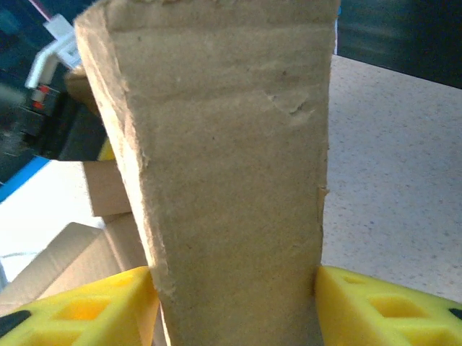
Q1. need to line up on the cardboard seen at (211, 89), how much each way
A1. 0.2 inches to the left, 2.4 inches up.

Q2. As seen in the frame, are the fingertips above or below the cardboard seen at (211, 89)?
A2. Below.

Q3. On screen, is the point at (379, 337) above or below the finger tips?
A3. Below.

